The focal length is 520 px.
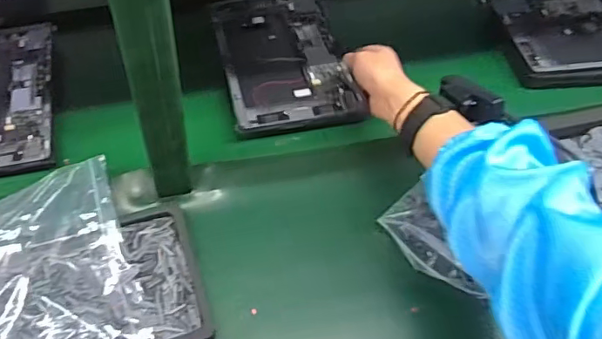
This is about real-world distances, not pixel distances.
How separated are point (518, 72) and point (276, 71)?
0.36m

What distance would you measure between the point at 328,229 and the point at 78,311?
33.0 cm

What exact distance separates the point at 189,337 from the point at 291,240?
23.2 centimetres

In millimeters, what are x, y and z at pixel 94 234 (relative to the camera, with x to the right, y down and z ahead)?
(-223, 70, 529)

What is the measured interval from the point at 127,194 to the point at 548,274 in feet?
1.37

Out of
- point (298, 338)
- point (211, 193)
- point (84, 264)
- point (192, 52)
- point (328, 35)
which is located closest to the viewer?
point (84, 264)

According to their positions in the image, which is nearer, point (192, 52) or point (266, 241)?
point (266, 241)

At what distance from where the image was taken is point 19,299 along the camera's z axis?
453mm

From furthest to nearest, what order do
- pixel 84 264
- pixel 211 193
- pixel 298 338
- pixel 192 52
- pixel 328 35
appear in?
1. pixel 192 52
2. pixel 328 35
3. pixel 298 338
4. pixel 211 193
5. pixel 84 264

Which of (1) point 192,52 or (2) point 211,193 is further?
(1) point 192,52

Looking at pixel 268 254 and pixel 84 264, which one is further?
pixel 268 254

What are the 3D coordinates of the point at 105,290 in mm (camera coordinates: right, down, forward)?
(-198, 123, 500)

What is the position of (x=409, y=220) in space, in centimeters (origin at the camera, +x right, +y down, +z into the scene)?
(11.7, 5.8, 60.4)

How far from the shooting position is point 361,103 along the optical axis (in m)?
0.67

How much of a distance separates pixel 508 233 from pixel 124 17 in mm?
345

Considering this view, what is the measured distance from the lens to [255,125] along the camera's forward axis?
64.6 cm

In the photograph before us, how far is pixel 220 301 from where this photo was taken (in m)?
0.67

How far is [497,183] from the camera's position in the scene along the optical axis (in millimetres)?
449

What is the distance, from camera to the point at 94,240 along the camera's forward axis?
1.729ft

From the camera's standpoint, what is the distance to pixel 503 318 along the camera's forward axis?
43.4 centimetres

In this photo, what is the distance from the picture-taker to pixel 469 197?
46.3 cm

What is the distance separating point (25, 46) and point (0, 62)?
0.04 meters

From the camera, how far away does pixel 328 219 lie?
2.243 feet
